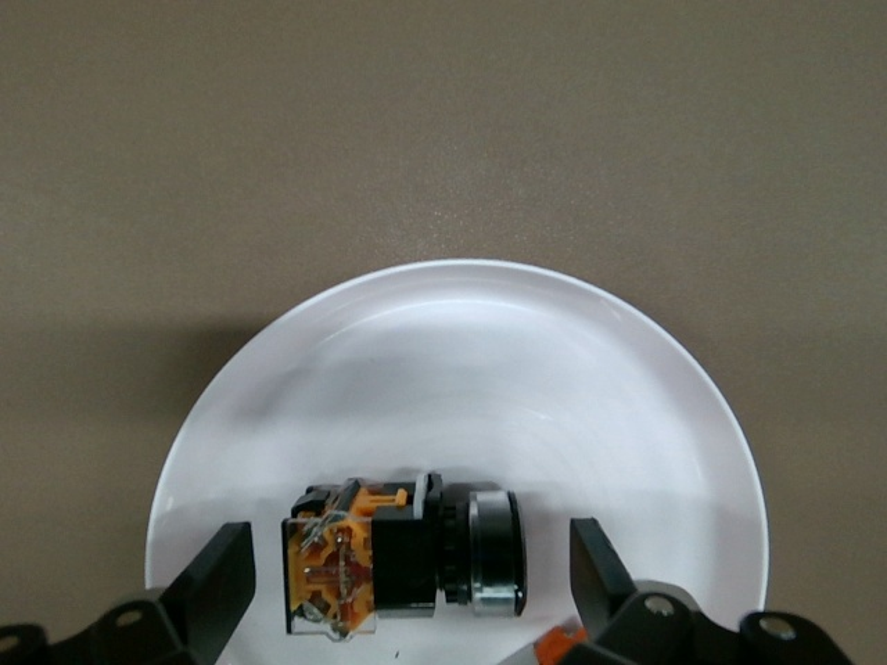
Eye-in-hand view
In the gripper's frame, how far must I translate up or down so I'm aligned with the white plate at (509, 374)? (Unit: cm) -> You'd move 4.6 centimetres up.
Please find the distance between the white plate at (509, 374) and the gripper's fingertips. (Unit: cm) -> 5.6 centimetres away.
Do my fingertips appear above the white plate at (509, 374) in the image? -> No.
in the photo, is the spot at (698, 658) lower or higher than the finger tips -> The spot at (698, 658) is lower in the photo.
